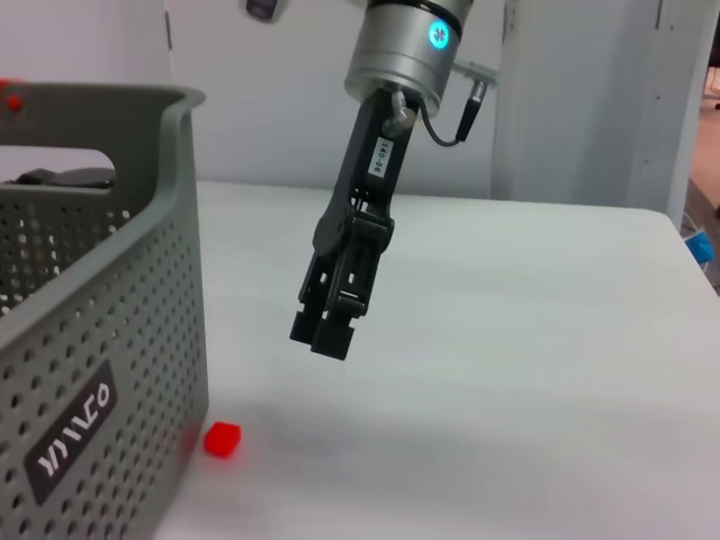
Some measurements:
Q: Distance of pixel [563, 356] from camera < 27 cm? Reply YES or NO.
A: NO.
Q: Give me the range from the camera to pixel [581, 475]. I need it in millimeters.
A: It's roughly 374 mm from the lens.
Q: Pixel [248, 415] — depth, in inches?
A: Pixel [248, 415] sits about 16.6 in away.
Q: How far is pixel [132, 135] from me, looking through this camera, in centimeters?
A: I'd say 38.7 cm.
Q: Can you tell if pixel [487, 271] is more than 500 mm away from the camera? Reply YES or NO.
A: YES.
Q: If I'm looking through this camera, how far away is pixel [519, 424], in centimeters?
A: I'd estimate 41.5 cm.
